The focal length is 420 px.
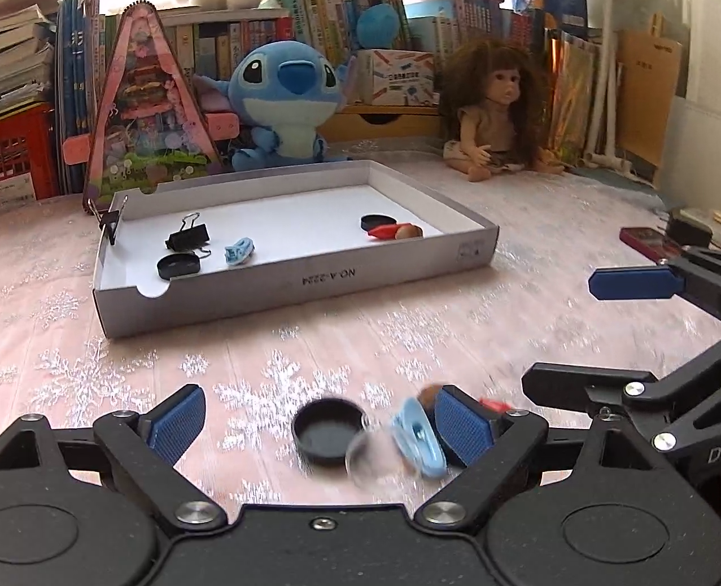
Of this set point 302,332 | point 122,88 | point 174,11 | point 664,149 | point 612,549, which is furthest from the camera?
point 664,149

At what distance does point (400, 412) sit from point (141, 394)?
0.132 meters

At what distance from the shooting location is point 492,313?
287 mm

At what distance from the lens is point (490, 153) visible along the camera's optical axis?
25.12 inches

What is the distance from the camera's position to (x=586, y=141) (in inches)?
31.43

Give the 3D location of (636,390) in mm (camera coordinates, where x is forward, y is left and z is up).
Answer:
(99, -79, -27)

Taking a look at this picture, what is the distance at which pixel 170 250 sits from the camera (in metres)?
0.335

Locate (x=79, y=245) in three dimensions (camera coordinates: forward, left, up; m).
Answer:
(0.338, 0.268, 0.045)

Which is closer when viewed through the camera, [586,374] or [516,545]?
[516,545]

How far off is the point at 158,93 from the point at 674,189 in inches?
36.70

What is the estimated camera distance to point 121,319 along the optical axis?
0.222m

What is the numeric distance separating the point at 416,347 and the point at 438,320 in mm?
34

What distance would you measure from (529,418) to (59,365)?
0.799 ft

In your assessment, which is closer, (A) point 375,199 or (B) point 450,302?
(B) point 450,302

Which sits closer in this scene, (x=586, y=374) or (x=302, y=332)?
(x=586, y=374)

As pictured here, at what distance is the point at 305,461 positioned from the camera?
17.1 centimetres

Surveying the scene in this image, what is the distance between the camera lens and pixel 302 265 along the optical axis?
0.861 feet

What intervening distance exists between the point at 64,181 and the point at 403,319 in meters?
0.518

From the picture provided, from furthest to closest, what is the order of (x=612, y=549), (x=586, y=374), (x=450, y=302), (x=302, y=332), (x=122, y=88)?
(x=122, y=88) > (x=450, y=302) > (x=302, y=332) > (x=586, y=374) > (x=612, y=549)

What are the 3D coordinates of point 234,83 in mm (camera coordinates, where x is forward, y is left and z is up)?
(468, 154, 265)

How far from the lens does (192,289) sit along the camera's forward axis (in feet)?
0.770

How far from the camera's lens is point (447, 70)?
0.594 m

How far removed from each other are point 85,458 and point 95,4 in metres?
0.601
